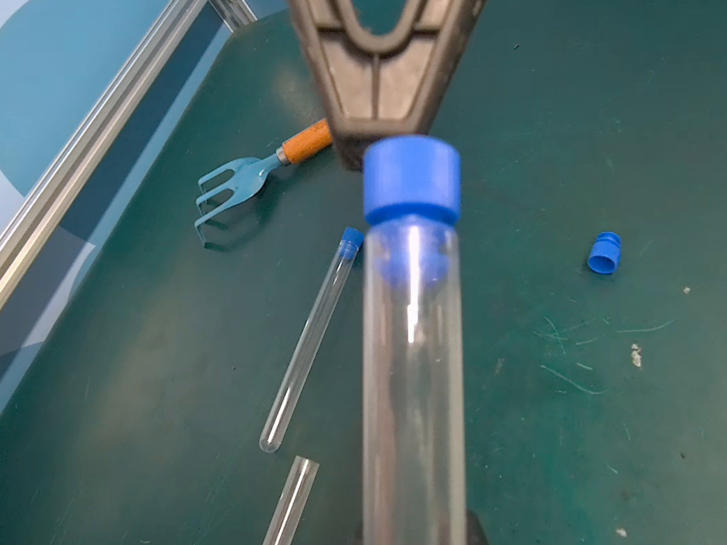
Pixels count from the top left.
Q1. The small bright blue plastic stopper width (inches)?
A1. roughly 0.6 inches

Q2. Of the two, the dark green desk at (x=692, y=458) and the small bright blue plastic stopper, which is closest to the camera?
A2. the small bright blue plastic stopper

